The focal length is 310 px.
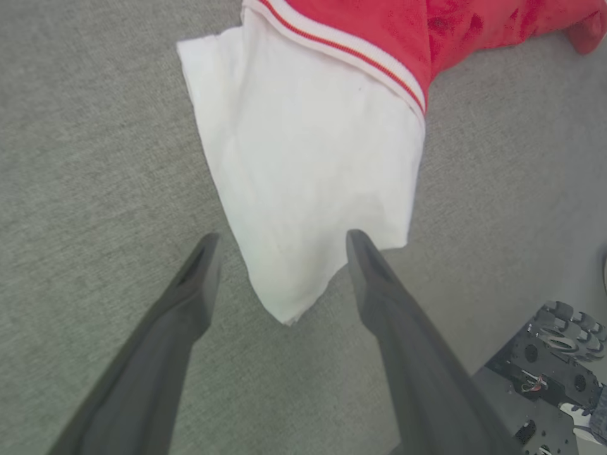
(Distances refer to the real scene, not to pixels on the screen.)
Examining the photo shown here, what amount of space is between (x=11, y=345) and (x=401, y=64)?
0.205 m

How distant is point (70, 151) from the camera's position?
4.91 inches

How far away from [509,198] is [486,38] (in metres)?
0.095

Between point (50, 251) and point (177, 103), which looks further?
point (177, 103)

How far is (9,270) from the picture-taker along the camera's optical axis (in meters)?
0.114

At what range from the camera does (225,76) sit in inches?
5.66

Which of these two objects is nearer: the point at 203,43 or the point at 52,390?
the point at 52,390

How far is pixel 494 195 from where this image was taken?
190 mm

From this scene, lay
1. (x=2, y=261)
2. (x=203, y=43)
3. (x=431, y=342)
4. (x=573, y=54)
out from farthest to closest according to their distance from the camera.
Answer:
(x=573, y=54) → (x=203, y=43) → (x=2, y=261) → (x=431, y=342)

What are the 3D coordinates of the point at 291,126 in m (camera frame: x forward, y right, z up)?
(0.148, -0.006, 0.049)

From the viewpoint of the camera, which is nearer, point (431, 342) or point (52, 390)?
point (431, 342)

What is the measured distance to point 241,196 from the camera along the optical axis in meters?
0.144

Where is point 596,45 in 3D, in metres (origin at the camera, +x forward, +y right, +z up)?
(0.224, 0.228, 0.141)

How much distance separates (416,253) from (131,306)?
141 millimetres

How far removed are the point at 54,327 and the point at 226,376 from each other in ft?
0.235

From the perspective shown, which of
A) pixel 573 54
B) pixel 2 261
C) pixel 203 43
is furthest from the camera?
pixel 573 54

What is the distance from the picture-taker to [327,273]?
0.492 ft

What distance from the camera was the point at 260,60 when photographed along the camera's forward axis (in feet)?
0.490

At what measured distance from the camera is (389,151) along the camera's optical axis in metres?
0.143

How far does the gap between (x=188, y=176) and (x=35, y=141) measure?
0.063 metres

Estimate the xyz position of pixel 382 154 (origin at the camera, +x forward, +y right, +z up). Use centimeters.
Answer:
(14.3, 3.7, 3.4)

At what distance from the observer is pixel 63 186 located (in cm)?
12.3

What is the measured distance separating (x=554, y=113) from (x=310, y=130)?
0.190m
